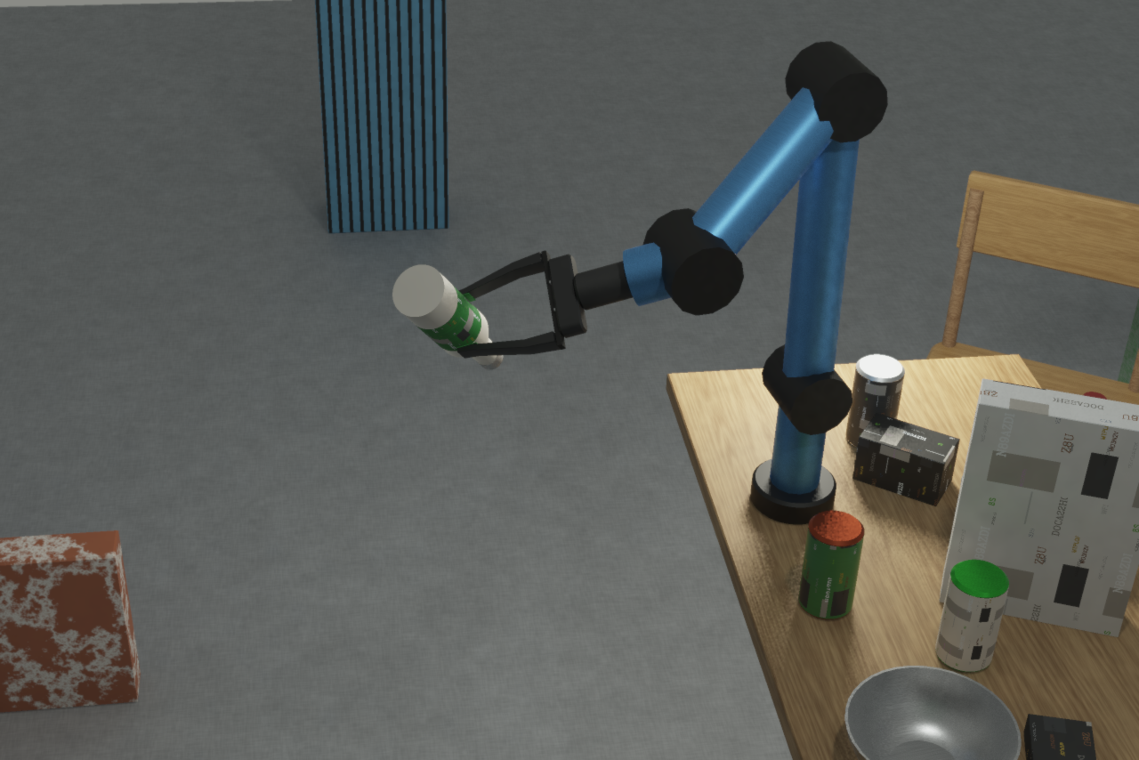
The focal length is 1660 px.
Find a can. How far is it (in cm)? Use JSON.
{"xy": [830, 564], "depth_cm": 195.3}
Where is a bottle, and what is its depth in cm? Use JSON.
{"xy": [441, 311], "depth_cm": 178.5}
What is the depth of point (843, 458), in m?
2.280
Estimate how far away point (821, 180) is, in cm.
190.1
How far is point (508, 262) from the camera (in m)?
4.615
